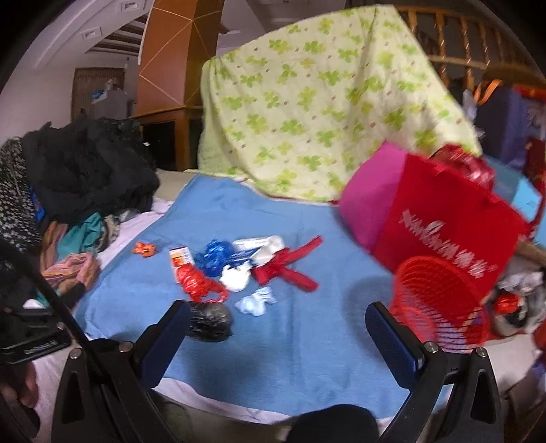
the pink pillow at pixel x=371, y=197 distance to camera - 59.0 centimetres
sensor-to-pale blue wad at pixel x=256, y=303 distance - 39.6 centimetres
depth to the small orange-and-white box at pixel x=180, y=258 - 45.2 centimetres
